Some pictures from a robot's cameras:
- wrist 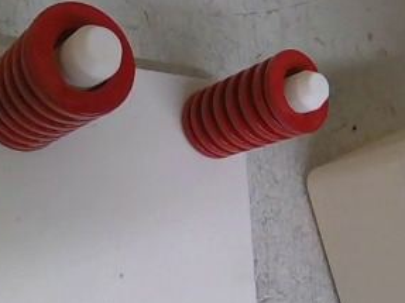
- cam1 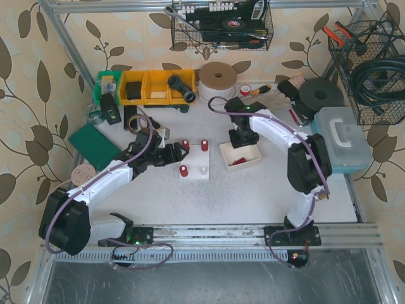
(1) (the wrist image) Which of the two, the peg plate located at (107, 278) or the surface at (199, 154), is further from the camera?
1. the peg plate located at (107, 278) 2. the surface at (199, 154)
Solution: 2. the surface at (199, 154)
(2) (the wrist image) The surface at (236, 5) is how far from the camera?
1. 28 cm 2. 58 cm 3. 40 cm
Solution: 1. 28 cm
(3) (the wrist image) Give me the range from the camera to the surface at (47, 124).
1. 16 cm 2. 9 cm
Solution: 1. 16 cm
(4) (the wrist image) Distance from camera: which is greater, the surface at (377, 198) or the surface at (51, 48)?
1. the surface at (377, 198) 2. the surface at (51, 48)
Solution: 1. the surface at (377, 198)
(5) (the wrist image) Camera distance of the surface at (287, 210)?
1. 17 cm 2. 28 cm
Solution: 2. 28 cm
